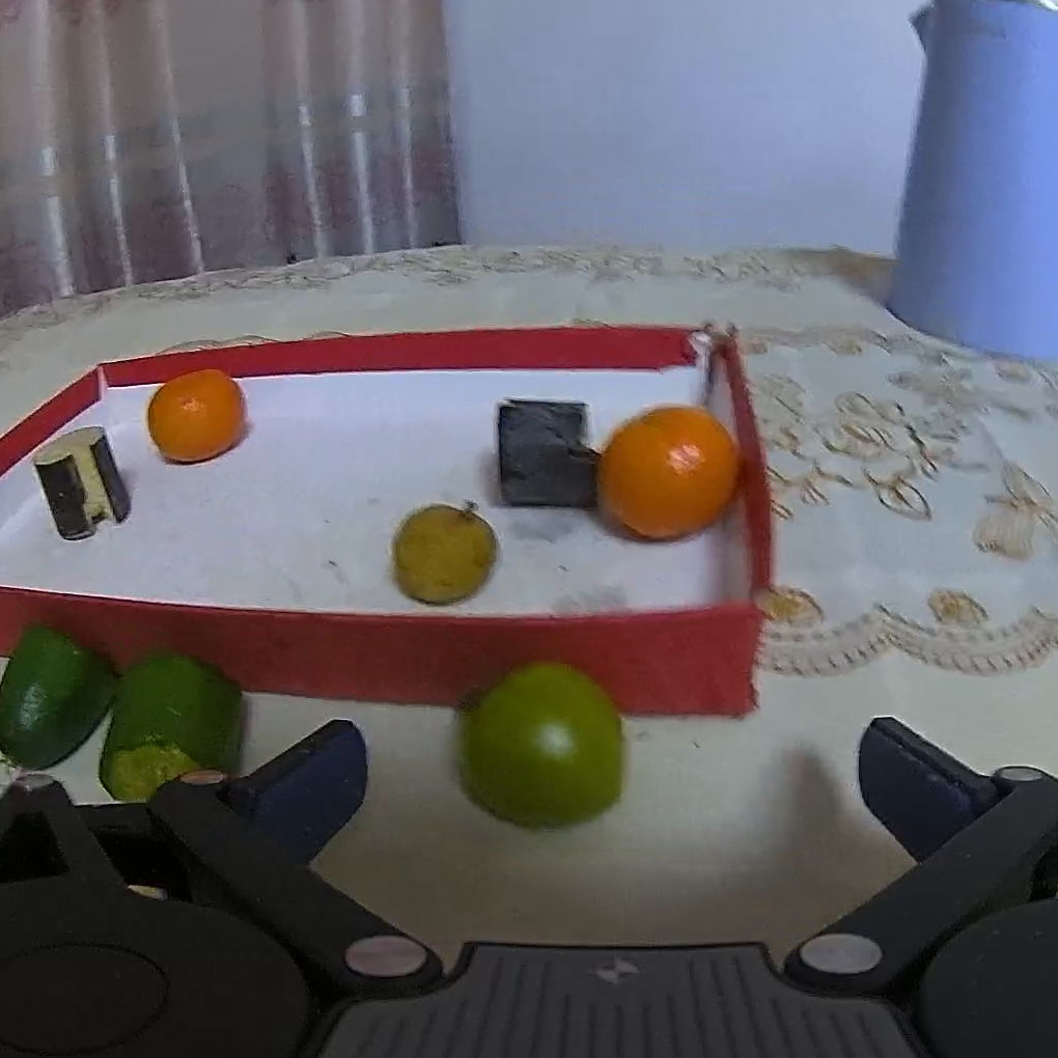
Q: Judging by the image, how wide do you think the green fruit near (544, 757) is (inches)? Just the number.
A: 1.4
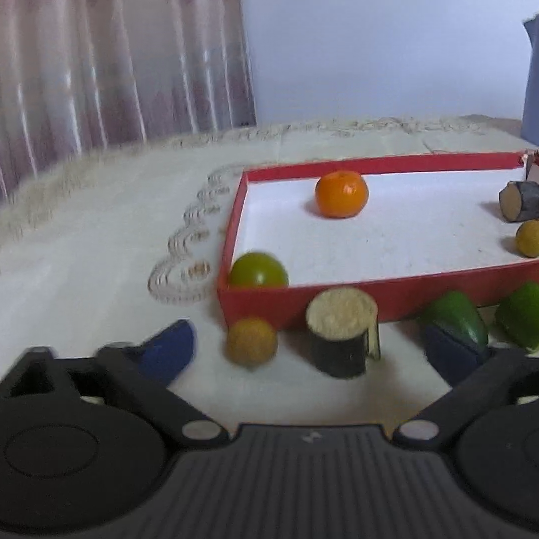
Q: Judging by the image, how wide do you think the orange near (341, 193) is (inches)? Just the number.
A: 1.8
